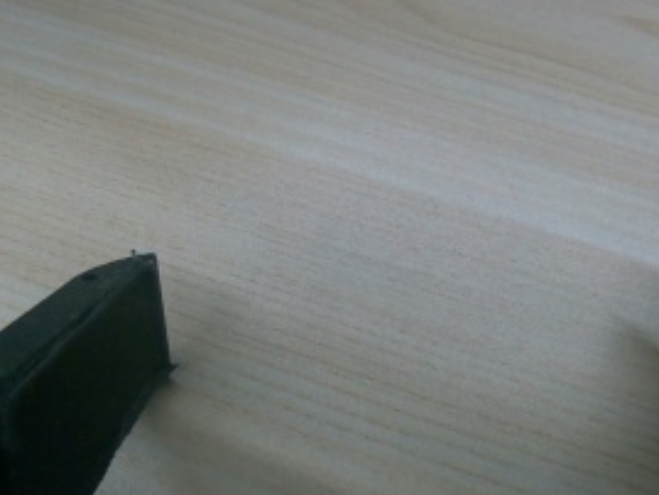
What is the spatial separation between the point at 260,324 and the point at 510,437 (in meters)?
0.049

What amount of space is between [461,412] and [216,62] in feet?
0.327

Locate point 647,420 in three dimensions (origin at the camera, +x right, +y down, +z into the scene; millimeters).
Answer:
(56, 30, 89)

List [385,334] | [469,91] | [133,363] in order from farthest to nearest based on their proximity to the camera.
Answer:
[469,91] → [385,334] → [133,363]

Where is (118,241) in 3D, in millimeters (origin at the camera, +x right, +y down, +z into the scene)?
(-43, -1, 113)

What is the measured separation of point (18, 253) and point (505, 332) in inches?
3.89

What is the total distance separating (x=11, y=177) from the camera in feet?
0.402

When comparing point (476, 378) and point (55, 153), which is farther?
point (55, 153)

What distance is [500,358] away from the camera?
9.6cm

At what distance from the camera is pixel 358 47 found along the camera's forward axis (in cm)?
13.3

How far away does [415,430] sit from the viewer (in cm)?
9.2

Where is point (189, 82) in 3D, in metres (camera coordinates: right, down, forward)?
(-0.034, -0.040, 0.132)

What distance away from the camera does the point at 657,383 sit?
0.301 feet

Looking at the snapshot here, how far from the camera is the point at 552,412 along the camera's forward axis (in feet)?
0.299

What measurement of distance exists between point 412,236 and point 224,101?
5.6cm

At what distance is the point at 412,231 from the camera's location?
0.357 ft

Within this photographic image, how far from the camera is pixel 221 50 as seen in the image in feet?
0.445

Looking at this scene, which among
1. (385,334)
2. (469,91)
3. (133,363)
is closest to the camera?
(133,363)

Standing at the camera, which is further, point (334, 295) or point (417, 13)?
point (417, 13)

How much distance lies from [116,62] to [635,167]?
12.6 cm

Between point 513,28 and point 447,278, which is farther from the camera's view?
point 513,28

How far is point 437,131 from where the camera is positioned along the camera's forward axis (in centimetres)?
12.0
